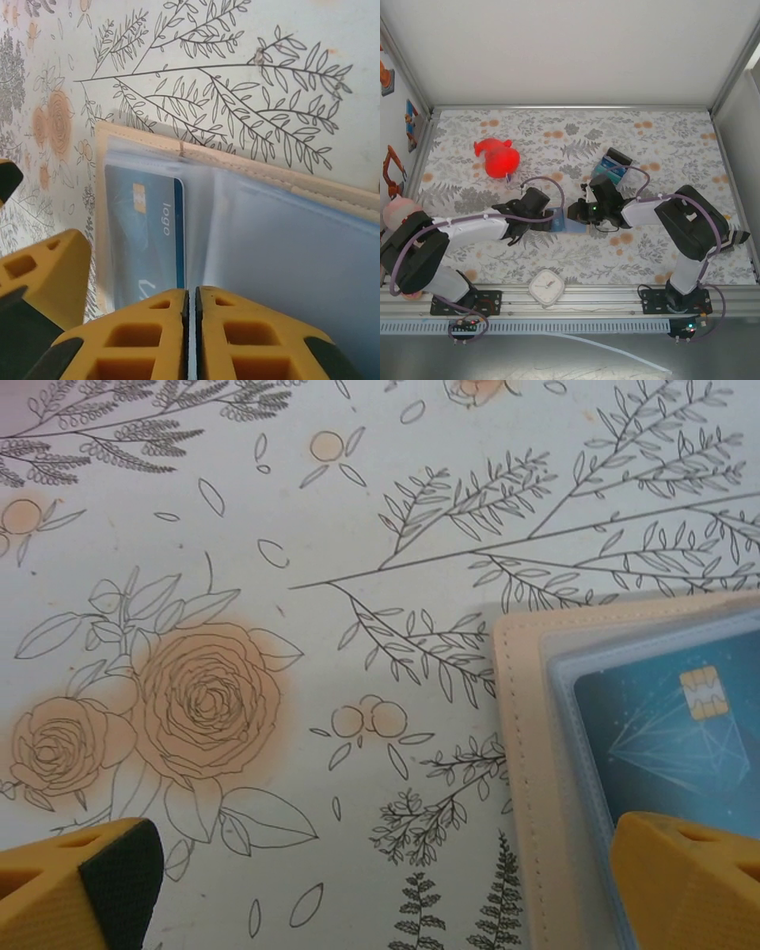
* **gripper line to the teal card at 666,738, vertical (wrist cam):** up 0.9cm
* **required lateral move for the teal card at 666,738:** right
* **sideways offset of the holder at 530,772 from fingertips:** right 3.6cm
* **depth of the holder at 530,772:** 11.6cm
